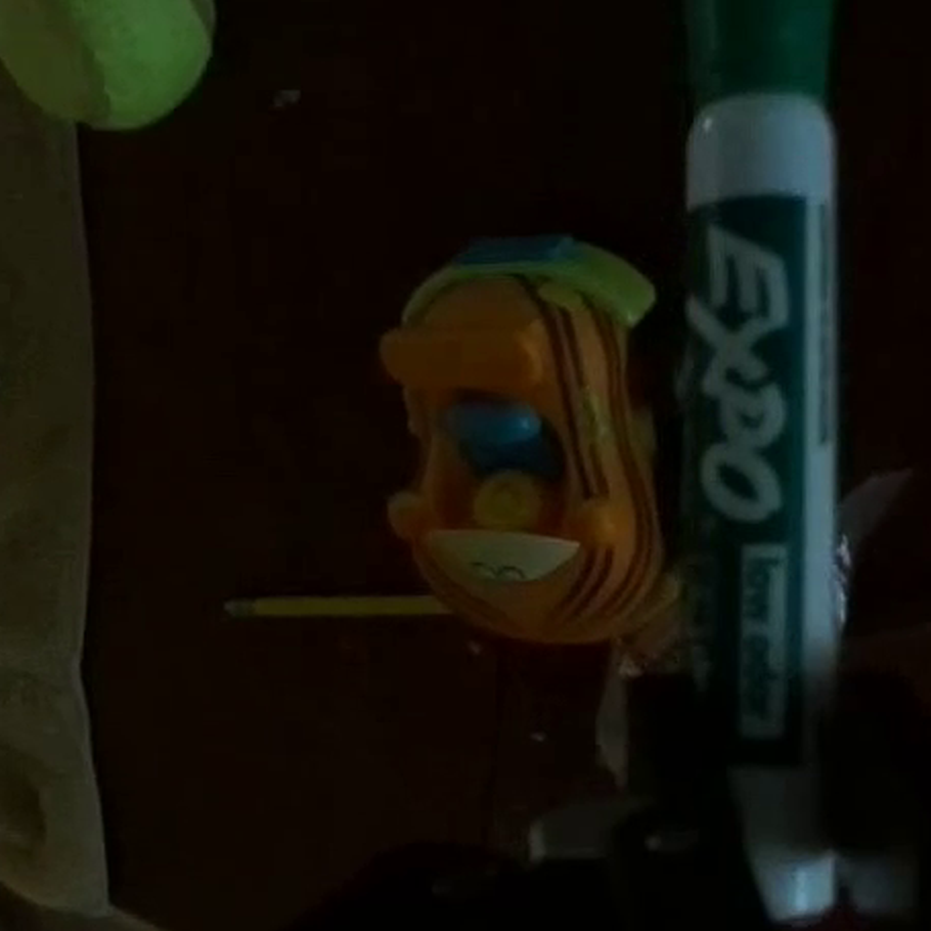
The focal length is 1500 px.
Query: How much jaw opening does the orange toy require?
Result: Around 6.2 cm
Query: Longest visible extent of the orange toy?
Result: Around 11.2 cm
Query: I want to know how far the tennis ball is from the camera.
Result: Around 39.5 cm
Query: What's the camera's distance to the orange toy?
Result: Around 41.2 cm
